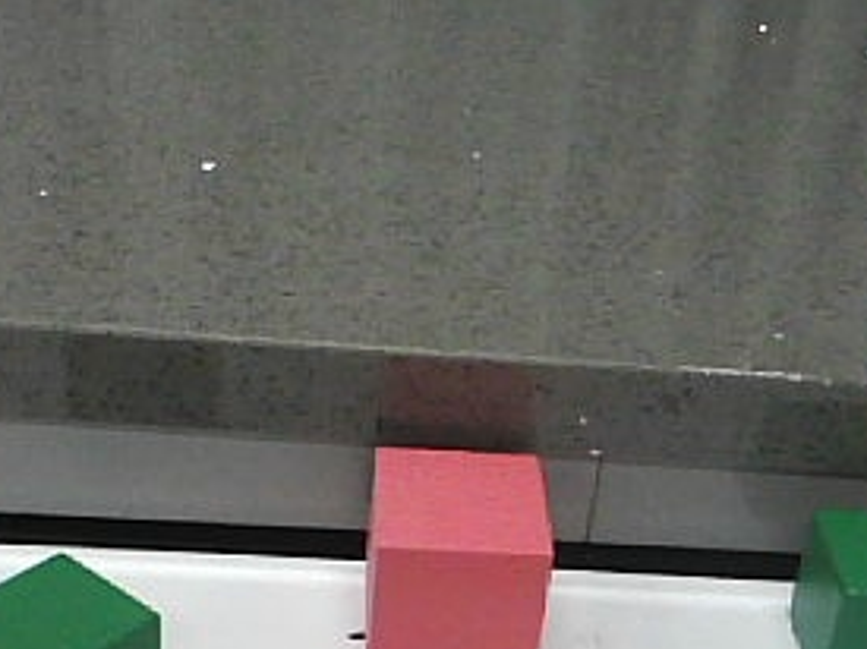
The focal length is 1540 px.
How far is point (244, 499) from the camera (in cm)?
58.3
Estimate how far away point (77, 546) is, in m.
0.588
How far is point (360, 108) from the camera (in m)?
0.749
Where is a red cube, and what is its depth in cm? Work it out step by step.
Location: (455, 518)
Opposite edges: (367, 566), (549, 572)
Apparent size = √((549 − 367)² + (572 − 566)²) = 182 px
Real size ≈ 6.0 cm
Distance = focal length × real size / apparent size = 1540 × 6.0 / 182 = 50.8 cm
